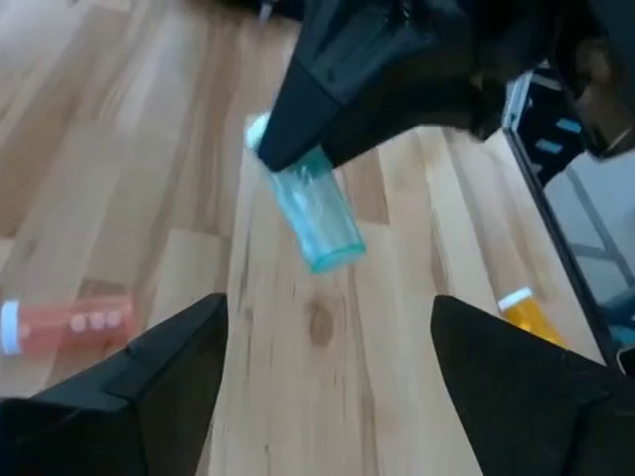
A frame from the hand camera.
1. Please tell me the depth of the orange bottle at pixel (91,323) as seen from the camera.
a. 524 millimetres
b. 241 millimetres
b. 241 millimetres
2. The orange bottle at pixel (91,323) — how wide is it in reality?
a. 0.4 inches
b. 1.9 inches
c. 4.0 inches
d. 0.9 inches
d. 0.9 inches
